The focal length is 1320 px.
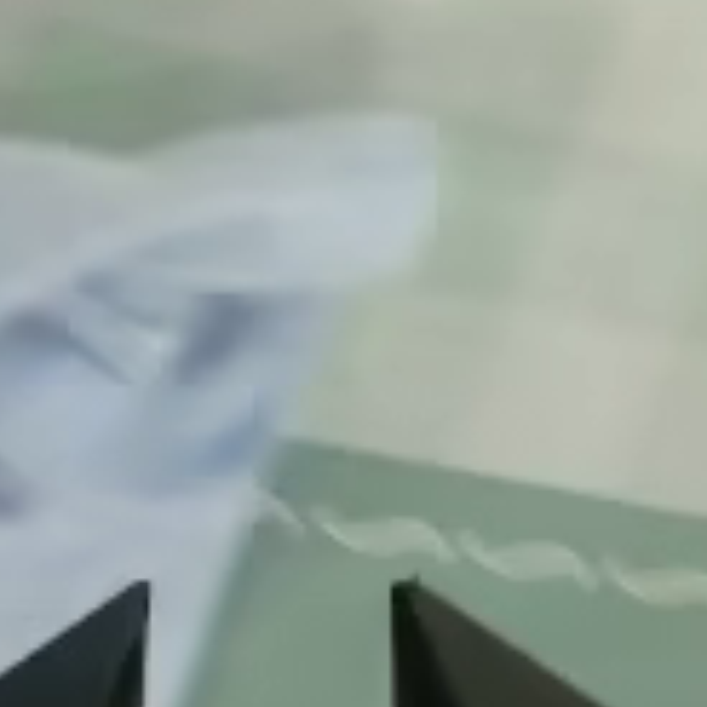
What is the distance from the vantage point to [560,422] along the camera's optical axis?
0.31 meters

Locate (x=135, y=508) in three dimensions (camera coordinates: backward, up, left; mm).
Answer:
(-295, -35, 49)

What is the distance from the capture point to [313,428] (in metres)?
0.30

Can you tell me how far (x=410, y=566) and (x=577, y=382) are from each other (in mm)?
58

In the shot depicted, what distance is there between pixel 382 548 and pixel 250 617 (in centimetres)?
3.5

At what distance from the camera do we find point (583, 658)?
0.32m

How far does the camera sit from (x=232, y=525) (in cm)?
30.0

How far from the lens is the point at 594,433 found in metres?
0.31

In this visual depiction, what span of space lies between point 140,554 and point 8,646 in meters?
0.04

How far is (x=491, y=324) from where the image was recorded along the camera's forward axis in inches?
11.81

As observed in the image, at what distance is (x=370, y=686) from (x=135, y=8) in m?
0.17

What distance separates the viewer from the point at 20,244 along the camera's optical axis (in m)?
0.28

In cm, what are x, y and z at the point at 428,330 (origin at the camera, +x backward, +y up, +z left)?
(-29.8, 0.5, -1.7)

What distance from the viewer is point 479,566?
0.31m

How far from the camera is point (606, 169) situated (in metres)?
0.29

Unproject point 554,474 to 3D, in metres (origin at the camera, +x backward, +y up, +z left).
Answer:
(-0.311, -0.028, -0.047)

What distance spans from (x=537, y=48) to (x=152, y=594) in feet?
0.49

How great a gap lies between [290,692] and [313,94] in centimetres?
13.9
